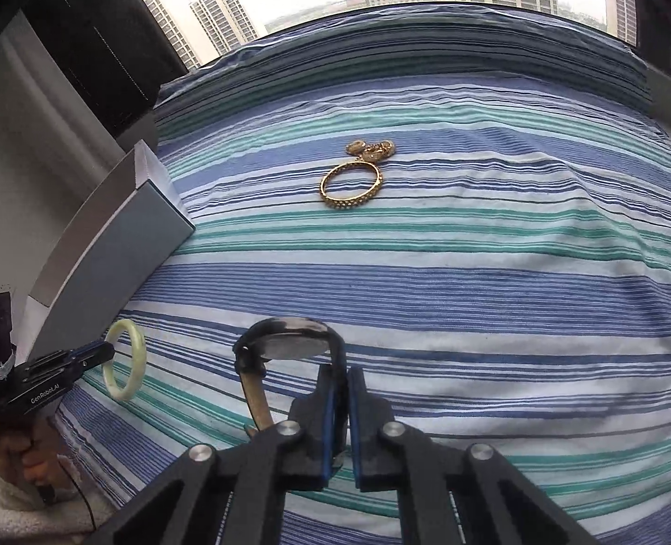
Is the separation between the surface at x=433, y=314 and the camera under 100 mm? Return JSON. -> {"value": false}
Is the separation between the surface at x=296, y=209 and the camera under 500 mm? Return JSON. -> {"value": true}
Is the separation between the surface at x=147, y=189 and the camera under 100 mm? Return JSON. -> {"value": false}
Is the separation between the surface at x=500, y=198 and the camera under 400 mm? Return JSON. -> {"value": true}
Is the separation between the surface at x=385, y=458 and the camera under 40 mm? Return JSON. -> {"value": false}
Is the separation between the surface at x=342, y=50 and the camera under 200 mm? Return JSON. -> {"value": false}
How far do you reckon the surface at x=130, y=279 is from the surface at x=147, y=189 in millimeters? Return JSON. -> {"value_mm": 126}
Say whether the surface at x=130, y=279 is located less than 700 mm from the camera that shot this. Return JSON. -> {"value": true}
